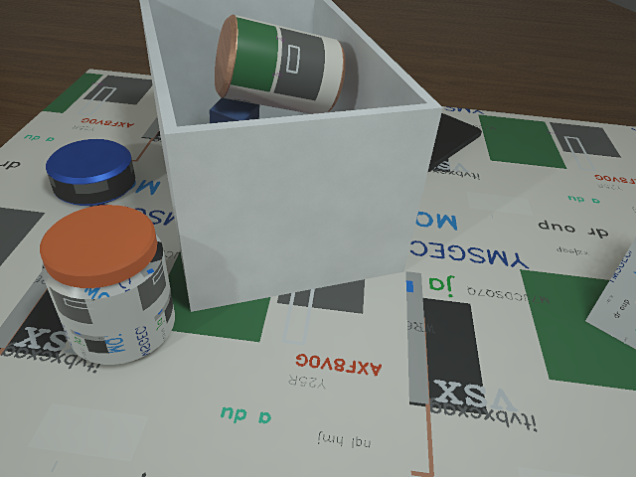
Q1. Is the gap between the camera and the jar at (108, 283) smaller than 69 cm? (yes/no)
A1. Yes.

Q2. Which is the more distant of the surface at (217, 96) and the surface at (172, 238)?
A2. The surface at (217, 96).

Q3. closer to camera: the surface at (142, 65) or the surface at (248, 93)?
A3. The surface at (248, 93).

